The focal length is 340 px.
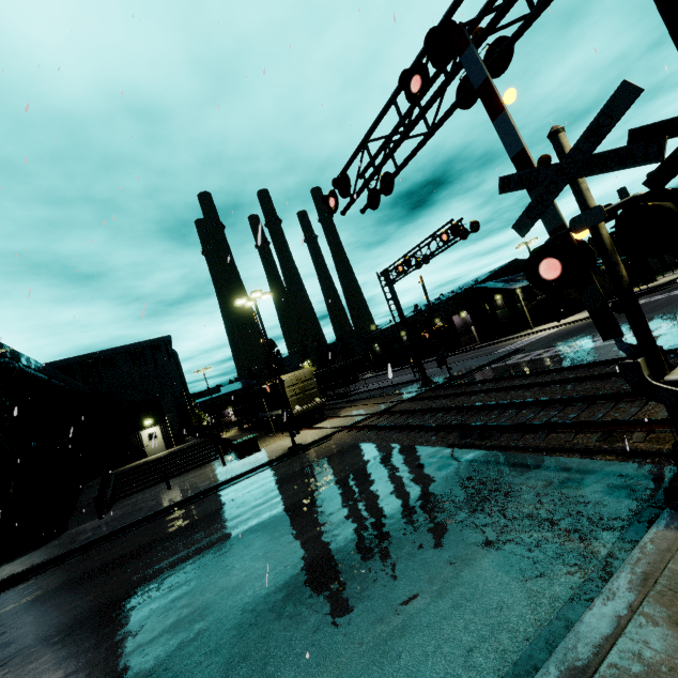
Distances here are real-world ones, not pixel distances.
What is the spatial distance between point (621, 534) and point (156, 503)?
59.4 ft

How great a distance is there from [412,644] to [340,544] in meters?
3.08

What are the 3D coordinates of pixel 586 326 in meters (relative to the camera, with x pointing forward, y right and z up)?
(28.44, 20.58, 0.96)

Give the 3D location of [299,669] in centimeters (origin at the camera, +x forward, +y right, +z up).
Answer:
(424, -49, -413)

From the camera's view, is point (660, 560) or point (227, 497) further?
point (227, 497)

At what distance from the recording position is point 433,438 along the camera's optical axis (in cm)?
1175

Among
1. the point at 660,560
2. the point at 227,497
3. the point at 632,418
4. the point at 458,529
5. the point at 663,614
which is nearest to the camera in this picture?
the point at 663,614

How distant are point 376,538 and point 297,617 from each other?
6.75ft

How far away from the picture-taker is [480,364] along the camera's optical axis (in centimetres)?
2608

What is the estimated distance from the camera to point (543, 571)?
14.6 feet

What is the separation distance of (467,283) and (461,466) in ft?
173

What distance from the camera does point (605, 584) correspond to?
3856 millimetres

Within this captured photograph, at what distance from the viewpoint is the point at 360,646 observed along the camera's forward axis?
4272 millimetres

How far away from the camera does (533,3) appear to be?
598 cm

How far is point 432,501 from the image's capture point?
24.4ft

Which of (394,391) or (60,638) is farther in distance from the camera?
(394,391)

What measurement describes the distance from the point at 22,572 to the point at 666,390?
63.4 ft

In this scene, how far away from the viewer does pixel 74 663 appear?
19.9 feet

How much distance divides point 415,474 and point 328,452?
6872 millimetres

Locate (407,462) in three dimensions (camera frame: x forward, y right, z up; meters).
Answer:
(10.49, 2.12, -3.82)

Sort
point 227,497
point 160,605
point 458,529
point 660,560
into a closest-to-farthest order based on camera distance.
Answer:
point 660,560
point 458,529
point 160,605
point 227,497

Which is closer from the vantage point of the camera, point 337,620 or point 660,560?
point 660,560

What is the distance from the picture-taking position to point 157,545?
10926mm
